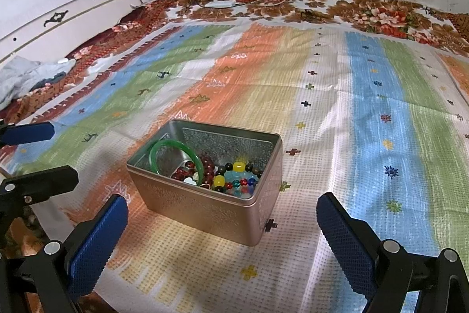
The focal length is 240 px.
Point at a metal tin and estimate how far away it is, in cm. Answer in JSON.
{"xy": [232, 218], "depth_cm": 19.7}
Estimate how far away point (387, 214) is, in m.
0.21
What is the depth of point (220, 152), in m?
0.29
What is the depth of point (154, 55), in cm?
68.5
